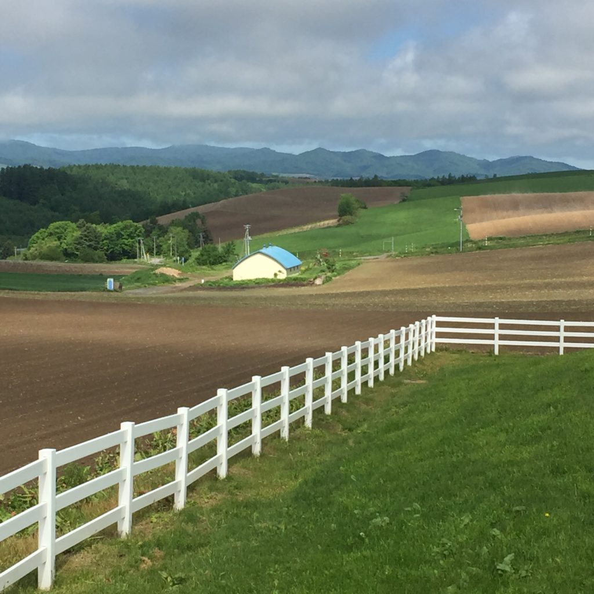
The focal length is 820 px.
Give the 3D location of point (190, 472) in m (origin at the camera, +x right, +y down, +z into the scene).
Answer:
(-1.21, 2.00, 9.39)

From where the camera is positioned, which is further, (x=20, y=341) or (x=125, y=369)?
(x=20, y=341)

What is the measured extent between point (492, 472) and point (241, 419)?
3552mm

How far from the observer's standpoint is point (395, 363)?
71.7ft

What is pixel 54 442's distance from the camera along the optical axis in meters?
12.8

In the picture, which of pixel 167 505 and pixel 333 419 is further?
pixel 333 419

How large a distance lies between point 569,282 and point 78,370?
41.9 m

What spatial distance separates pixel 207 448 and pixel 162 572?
491 centimetres

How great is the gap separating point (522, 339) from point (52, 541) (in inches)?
1021

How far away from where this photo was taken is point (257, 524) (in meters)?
8.24

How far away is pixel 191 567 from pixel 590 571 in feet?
10.6

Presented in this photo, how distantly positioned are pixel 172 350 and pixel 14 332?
33.5 ft

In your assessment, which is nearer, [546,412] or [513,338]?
[546,412]

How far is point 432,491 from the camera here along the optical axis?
839 centimetres

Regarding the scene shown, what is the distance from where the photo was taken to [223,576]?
6.57m

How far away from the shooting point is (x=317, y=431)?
13703mm

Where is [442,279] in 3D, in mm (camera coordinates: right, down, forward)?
(11549, -1355, 65250)

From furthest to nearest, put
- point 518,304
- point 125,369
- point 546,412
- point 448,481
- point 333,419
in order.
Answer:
1. point 518,304
2. point 125,369
3. point 333,419
4. point 546,412
5. point 448,481

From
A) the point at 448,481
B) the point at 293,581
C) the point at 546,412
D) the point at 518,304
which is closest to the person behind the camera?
the point at 293,581

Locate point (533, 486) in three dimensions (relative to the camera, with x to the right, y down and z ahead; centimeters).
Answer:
(224, 179, 780)

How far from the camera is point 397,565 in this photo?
614cm

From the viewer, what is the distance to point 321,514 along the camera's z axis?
8.21 m

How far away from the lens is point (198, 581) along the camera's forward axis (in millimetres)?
6527
